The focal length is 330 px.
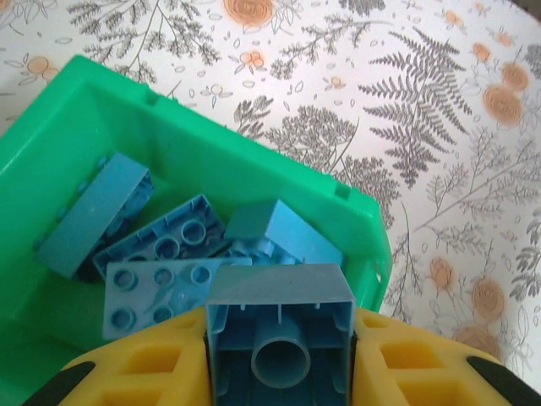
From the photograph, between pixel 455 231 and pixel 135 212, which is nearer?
pixel 135 212

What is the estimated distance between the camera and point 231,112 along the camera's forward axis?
0.230m

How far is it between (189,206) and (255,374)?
12.2 centimetres

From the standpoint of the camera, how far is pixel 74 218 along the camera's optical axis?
0.155m

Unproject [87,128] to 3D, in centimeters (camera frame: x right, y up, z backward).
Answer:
(-8.3, 3.3, -14.5)

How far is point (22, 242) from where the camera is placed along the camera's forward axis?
0.459 ft

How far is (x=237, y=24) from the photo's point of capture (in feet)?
0.836

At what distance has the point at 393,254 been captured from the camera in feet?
0.738

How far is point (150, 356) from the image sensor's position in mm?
71

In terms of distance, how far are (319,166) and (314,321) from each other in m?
0.167

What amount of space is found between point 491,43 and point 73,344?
0.415 meters

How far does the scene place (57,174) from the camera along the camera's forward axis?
14.1cm

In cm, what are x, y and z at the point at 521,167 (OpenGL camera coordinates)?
(21.0, 3.0, -27.6)

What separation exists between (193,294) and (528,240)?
0.259m

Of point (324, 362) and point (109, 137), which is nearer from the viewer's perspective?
point (324, 362)

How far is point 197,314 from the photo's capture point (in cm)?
8.6

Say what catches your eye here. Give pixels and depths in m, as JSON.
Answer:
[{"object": "blue brick", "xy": [277, 304], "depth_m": 0.074}, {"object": "blue legos", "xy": [161, 245], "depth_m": 0.172}, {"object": "green bin", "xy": [279, 165], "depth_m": 0.138}]

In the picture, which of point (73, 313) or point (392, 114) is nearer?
point (73, 313)
